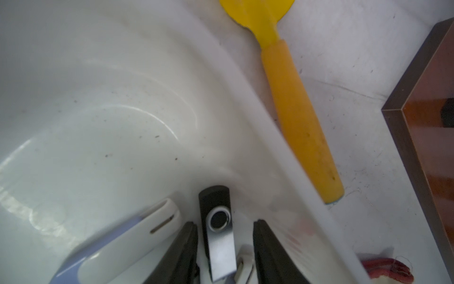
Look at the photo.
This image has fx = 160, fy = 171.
Taken left-right from the claw, the white storage box seen at (122,98) is located 5.0cm to the left.
For the fingertips to be even with the white storage box seen at (122,98), the arm must advance 1.5cm.
Per the wrist feed, pointing the jaws at the white storage box seen at (122,98) needs a move up.
The straight-line distance between the gripper tips and the usb flash drive seen at (217,228) is 0.5cm.
